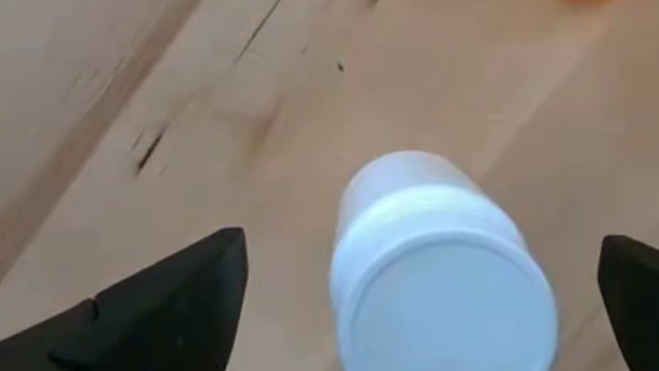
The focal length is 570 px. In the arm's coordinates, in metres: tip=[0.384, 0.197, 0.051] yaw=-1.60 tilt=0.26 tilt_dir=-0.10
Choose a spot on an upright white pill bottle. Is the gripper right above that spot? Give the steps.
Upright white pill bottle: pixel (442, 295)
Spot straight below the gripper: (433, 262)
Offset right in the picture ~ -0.001 m
Offset up in the picture ~ 0.001 m
Picture right, in the arm's axes = (cos(yaw), sin(yaw)) = (cos(-1.60), sin(-1.60)) = (-0.029, -1.000)
Picture up, in the arm's axes = (-sin(yaw), cos(yaw)) = (1.000, -0.029)
Move = offset right * picture right + offset up * picture up = -0.001 * (-0.029, -1.000) + 0.001 * (1.000, -0.029) = (0.001, 0.001) m
Target = tip + move = (0.384, 0.197) + (0.001, 0.001) = (0.385, 0.198) m
Distance to move = sqrt(0.001**2 + 0.001**2) = 0.001 m
Lined up (within 0.02 m)? 0.001 < 0.02, so yes
